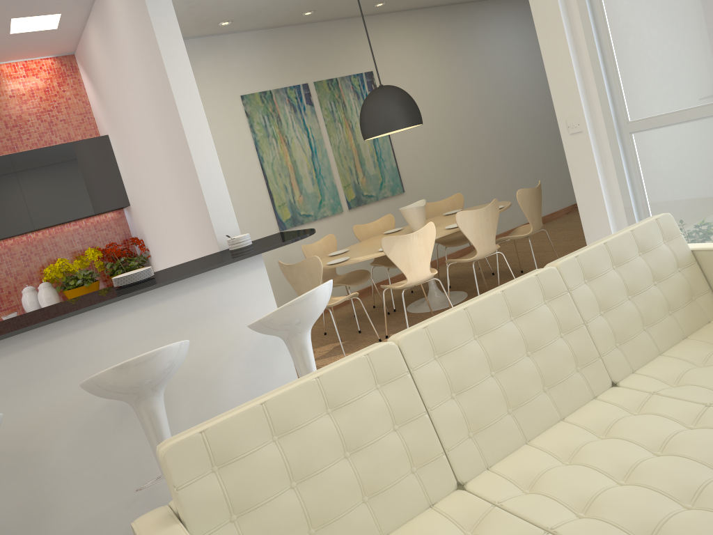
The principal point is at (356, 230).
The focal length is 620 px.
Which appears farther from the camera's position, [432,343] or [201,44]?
[201,44]

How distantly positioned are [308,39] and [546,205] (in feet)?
13.6

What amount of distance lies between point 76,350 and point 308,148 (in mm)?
4420

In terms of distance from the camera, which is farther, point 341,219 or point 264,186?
point 341,219

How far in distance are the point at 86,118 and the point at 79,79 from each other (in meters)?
0.37

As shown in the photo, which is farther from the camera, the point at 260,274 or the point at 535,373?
the point at 260,274

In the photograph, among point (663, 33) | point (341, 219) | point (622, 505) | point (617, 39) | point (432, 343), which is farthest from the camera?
point (341, 219)

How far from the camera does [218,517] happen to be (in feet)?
5.29

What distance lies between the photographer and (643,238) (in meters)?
2.64

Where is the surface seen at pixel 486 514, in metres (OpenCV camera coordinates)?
(0.37, 0.81, 1.76)

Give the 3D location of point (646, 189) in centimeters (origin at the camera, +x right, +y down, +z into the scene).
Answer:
(213, -30, 453)

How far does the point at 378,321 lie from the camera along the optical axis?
5.96 meters

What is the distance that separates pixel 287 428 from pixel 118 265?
13.5 ft

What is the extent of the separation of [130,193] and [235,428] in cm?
419

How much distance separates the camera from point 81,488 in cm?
278

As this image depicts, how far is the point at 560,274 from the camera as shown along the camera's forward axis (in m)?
2.37

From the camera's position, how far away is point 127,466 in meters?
2.88

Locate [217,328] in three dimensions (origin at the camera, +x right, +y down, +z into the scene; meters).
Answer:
(-0.70, 0.49, 3.13)

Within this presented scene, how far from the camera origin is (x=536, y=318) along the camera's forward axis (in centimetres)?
226

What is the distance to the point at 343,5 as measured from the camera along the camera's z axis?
6674 mm

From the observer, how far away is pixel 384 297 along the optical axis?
208 inches

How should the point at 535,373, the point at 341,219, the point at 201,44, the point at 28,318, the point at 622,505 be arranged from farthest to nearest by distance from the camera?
the point at 341,219
the point at 201,44
the point at 28,318
the point at 535,373
the point at 622,505

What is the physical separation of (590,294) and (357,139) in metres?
5.08
